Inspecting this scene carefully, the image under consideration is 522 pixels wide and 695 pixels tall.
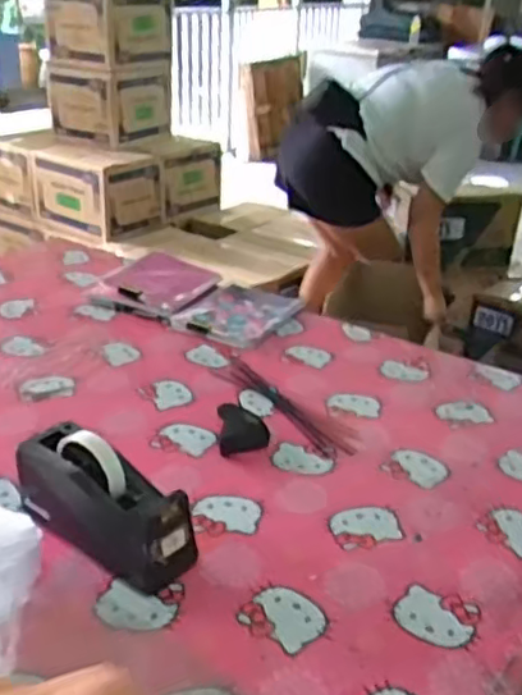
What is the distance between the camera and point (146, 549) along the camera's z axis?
28.88 inches

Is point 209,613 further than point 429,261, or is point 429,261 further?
point 429,261

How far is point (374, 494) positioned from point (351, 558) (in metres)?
0.120

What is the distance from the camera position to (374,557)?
825 mm

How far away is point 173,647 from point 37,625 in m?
0.136

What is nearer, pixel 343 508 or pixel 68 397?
pixel 343 508

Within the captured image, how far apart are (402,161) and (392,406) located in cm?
137.5

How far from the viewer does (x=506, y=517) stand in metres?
0.895

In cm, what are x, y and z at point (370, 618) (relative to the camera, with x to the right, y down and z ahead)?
(10.8, 26.8, 74.8)

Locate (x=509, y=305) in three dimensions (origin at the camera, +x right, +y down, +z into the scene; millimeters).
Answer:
(853, -143, 2665)

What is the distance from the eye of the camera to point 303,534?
85.1 cm

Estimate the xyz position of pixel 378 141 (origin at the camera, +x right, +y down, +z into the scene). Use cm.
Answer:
(33.7, -59.0, 226.7)

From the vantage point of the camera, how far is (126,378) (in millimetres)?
1156

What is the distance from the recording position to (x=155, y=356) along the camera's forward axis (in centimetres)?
121.7

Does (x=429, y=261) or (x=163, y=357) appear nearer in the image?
(x=163, y=357)

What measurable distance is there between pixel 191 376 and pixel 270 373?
0.129m

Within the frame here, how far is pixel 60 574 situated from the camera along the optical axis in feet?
2.520

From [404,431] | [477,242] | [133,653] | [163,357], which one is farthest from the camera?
[477,242]

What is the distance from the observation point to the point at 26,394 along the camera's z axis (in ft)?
3.566

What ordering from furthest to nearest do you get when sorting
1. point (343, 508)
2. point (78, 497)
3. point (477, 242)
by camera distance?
point (477, 242)
point (343, 508)
point (78, 497)

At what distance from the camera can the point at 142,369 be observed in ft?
3.885

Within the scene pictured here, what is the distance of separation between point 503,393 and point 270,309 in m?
0.439

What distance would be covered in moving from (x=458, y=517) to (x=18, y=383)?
25.19 inches
